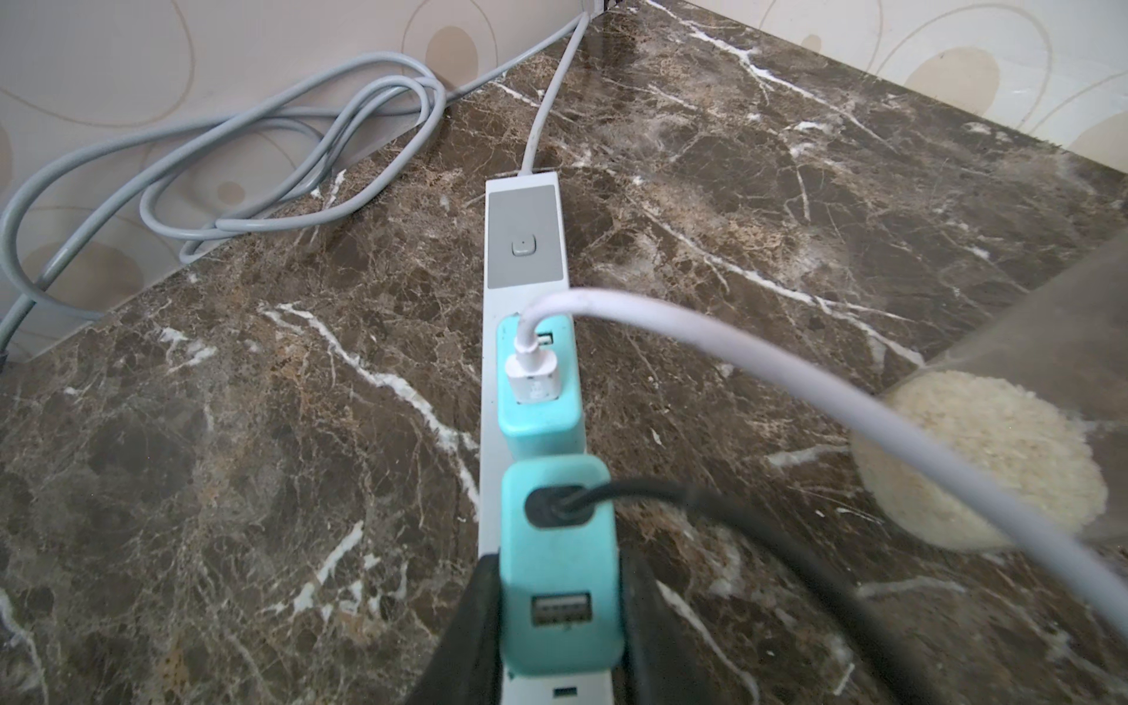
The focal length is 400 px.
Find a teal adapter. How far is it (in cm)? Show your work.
Pixel: (561, 625)
Endpoints: (499, 569), (619, 561)
Size in pixels = √((619 - 499)² + (569 - 561)²) = 120 px
Real size ≈ 2.5 cm
Depth = focal length × real size / size in pixels = 400 × 2.5 / 120 = 8.3 cm
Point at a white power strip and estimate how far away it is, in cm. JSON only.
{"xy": [526, 258], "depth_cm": 20.3}
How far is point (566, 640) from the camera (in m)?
0.079
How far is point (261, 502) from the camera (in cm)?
18.8
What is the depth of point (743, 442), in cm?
18.4
